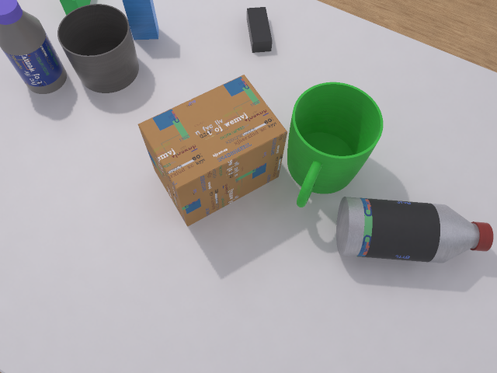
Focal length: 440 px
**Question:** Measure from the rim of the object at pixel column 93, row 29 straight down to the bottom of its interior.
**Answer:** approx. 3 inches

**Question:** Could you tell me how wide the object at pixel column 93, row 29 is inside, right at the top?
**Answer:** approx. 3 inches

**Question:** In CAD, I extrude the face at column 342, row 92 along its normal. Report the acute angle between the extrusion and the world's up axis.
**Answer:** approx. 89°

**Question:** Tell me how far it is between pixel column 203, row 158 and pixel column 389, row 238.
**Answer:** approx. 8 inches

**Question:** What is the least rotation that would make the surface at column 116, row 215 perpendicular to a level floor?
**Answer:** approx. 90°

